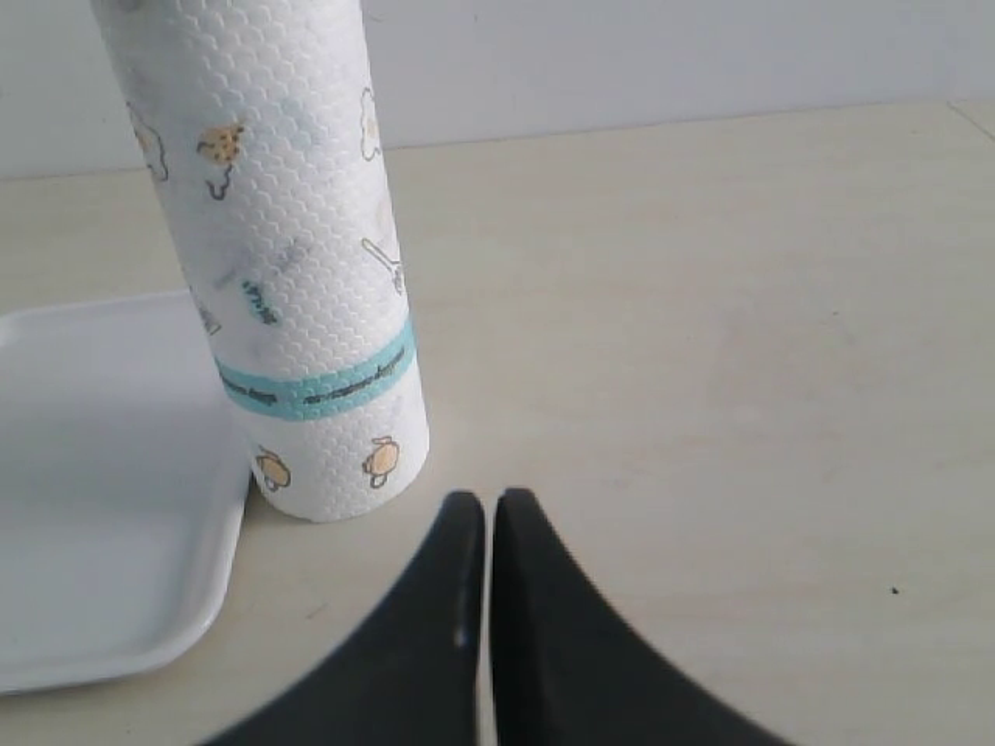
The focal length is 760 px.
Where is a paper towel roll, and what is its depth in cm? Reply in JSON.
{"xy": [288, 263], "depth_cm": 26.3}
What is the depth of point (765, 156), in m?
0.586
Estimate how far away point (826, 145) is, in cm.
59.0
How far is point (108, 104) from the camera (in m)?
0.641
